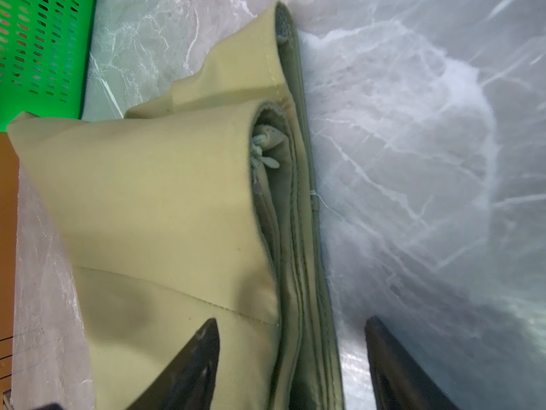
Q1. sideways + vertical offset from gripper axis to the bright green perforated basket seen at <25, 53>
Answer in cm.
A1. left 26.5 cm and up 10.6 cm

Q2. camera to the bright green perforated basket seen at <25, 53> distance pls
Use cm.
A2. 23.0 cm

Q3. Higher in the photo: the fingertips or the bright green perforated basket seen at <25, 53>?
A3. the bright green perforated basket seen at <25, 53>

